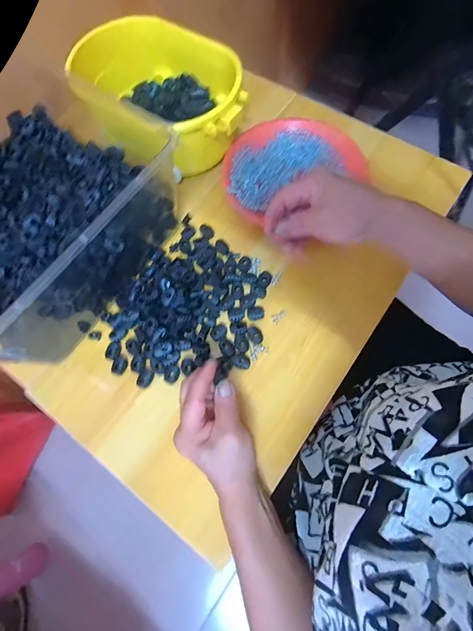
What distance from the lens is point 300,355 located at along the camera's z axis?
0.40 meters

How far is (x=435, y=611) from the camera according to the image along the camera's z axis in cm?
16.6

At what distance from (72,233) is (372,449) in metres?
0.36

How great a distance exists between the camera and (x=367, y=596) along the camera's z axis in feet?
0.62

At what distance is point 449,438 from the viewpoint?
0.695 ft

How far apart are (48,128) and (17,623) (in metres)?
1.00

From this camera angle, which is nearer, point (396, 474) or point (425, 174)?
point (396, 474)

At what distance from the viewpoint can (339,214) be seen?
0.32 m

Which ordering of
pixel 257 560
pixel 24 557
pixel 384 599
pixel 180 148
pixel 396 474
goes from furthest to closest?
pixel 24 557 > pixel 180 148 > pixel 257 560 > pixel 396 474 > pixel 384 599

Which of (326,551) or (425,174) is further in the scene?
(425,174)

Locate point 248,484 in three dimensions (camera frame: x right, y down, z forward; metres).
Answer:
(0.011, 0.153, 0.294)

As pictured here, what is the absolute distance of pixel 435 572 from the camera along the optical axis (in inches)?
6.92

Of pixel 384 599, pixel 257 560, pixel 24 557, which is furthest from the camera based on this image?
pixel 24 557

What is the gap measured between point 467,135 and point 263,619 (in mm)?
1434

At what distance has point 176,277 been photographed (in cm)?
41.0

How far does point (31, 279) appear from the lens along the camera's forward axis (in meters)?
0.35

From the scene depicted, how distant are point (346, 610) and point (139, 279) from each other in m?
0.37

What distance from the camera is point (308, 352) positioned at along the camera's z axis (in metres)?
0.40

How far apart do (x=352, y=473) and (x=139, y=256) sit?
34.7 centimetres

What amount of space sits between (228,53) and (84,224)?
0.990ft

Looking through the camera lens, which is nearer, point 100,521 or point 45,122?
point 45,122

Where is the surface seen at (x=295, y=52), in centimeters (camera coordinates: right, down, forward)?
(19.2, -85.1, 105.2)

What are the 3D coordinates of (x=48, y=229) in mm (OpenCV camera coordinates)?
(-210, -96, 362)
